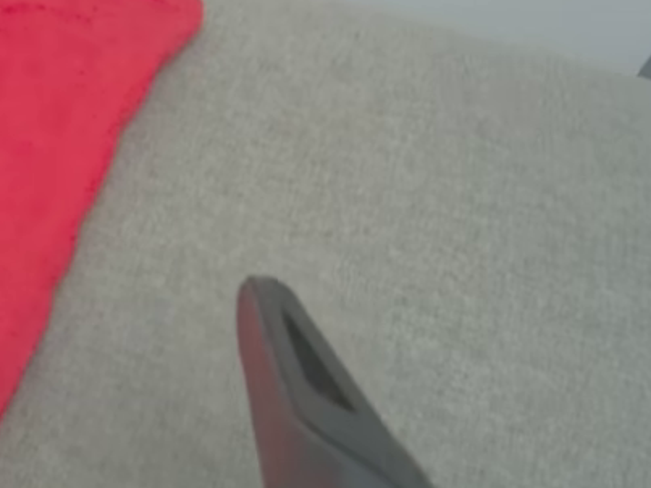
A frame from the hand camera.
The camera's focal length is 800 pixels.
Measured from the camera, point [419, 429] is 278 millimeters away.
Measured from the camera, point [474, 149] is 354 millimeters away.
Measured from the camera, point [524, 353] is 305 millimeters away.
